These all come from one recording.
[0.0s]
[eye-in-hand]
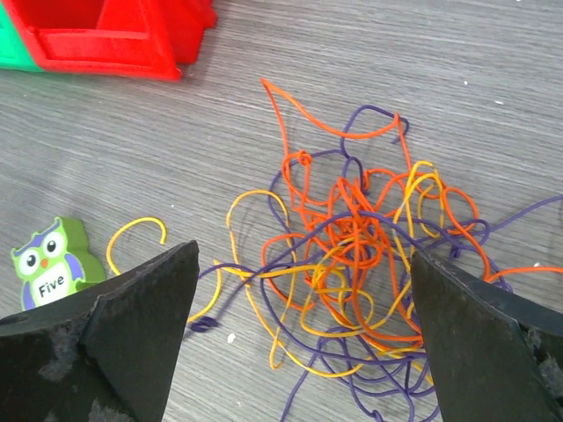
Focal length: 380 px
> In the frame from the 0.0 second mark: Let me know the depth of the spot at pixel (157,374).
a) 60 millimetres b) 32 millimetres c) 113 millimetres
c) 113 millimetres
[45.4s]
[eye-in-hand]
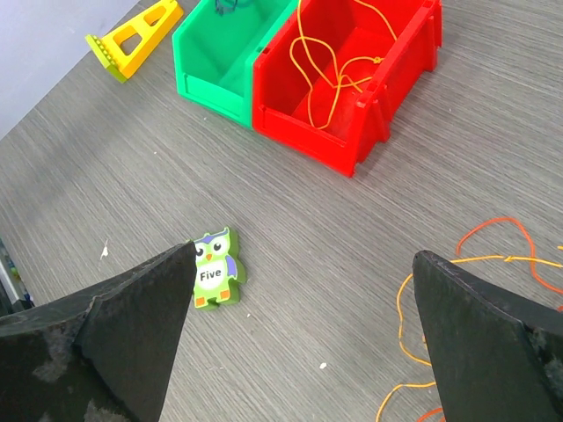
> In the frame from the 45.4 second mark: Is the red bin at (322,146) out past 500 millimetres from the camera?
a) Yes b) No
b) No
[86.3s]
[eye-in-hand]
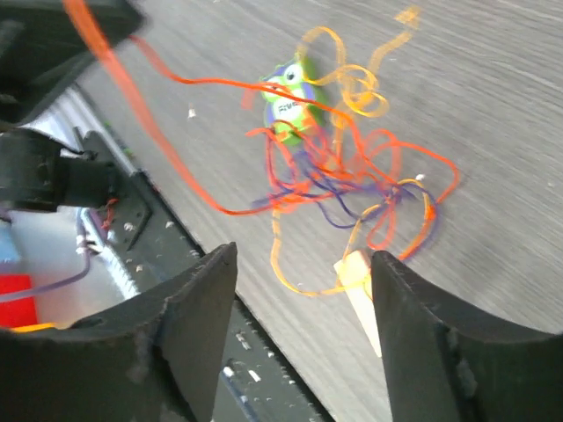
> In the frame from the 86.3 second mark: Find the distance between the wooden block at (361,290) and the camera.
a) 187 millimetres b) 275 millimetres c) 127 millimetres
b) 275 millimetres
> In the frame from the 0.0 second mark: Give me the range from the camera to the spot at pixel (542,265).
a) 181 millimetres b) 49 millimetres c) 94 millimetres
a) 181 millimetres
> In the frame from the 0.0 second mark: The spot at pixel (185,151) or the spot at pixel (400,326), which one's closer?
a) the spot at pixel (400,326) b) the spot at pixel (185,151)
a) the spot at pixel (400,326)
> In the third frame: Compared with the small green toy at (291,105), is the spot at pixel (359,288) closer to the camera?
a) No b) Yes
b) Yes
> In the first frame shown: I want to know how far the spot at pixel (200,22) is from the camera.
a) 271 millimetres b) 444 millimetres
a) 271 millimetres
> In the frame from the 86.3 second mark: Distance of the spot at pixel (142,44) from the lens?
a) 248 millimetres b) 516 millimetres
b) 516 millimetres
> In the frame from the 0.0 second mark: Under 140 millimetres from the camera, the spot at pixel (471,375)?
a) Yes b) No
a) Yes
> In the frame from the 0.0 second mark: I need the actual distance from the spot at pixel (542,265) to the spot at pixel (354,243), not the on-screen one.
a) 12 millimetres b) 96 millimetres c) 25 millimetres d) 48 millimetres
b) 96 millimetres
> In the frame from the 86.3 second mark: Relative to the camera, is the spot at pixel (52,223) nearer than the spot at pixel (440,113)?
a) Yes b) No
b) No
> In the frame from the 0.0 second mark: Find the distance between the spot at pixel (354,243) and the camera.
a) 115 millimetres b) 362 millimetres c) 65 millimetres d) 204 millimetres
d) 204 millimetres
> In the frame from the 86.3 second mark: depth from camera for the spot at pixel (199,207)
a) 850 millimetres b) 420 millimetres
b) 420 millimetres
